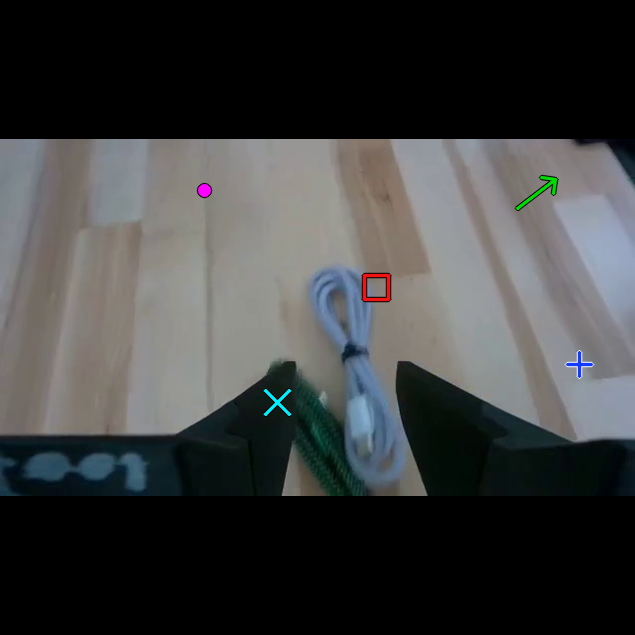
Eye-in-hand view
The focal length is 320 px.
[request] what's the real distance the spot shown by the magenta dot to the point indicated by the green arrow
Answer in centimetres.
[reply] 23.6 centimetres
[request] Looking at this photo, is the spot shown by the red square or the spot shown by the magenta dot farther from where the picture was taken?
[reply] the spot shown by the magenta dot
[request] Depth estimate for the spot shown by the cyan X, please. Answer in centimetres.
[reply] 7.6 centimetres
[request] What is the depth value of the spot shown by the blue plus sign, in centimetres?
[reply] 16.5 centimetres
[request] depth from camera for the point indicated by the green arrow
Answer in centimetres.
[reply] 21.1 centimetres
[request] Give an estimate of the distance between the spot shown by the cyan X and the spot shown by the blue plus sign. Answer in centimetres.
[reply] 17.1 centimetres
